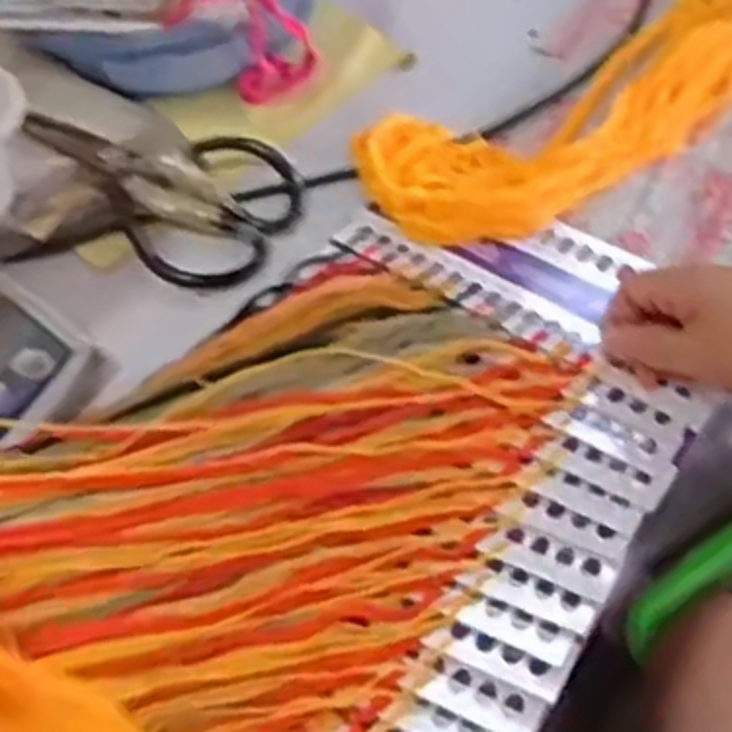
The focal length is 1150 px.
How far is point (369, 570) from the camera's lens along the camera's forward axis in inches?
22.59

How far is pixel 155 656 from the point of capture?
1.822 feet

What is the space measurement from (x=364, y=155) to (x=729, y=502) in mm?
582

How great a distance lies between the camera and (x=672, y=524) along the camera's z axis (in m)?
1.094

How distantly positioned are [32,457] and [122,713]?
14.2cm

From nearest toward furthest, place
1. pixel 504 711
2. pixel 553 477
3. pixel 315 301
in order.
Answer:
pixel 504 711
pixel 553 477
pixel 315 301

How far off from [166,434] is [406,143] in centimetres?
23.8

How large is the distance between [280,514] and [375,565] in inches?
2.11

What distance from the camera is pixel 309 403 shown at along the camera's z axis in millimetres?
614

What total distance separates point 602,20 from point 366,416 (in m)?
0.352

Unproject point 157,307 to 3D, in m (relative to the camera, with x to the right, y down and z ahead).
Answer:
(-0.127, -0.037, 0.710)

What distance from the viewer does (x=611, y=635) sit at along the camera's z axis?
1063 mm

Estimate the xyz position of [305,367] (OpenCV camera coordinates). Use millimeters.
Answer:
(-32, 1, 624)

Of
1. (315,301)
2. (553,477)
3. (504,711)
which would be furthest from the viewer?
(315,301)

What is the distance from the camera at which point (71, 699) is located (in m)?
0.541

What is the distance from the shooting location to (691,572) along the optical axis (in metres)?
1.083

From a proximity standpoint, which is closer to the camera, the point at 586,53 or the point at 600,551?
the point at 600,551

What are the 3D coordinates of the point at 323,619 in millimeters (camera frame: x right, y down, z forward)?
(-20, 119, 562)

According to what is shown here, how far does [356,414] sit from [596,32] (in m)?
0.344

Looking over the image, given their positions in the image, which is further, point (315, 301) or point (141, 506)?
point (315, 301)

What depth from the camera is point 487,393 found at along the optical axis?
608 mm

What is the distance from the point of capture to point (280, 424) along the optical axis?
1.999 feet

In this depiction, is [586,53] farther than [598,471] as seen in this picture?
Yes
